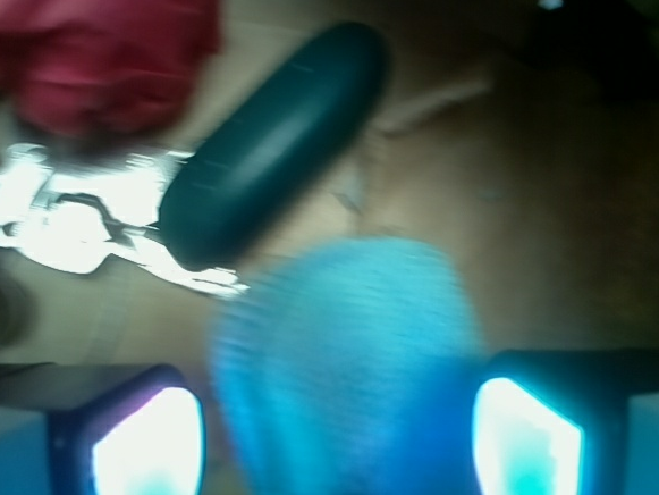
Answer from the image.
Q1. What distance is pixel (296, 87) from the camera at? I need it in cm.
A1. 8.1 centimetres

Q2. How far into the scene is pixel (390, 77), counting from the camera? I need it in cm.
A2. 10.9 centimetres

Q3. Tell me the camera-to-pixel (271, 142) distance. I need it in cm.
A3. 7.9 centimetres

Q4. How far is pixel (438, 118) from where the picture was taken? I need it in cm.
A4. 10.5 centimetres

